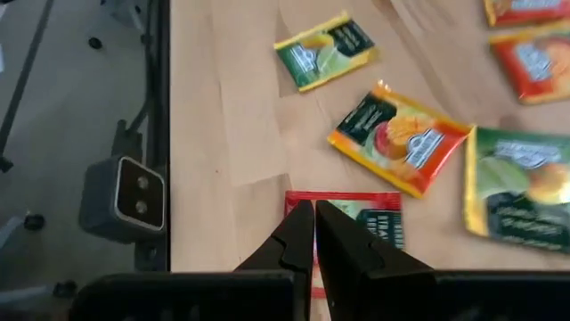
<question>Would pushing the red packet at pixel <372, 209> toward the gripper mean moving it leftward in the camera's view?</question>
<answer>Yes.</answer>
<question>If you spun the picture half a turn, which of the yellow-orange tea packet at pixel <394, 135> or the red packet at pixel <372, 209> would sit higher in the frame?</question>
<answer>The red packet.</answer>
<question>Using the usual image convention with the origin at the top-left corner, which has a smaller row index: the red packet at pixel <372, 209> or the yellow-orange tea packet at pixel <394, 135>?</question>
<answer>The yellow-orange tea packet.</answer>
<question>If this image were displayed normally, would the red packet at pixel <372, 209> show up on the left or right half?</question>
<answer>Right.</answer>
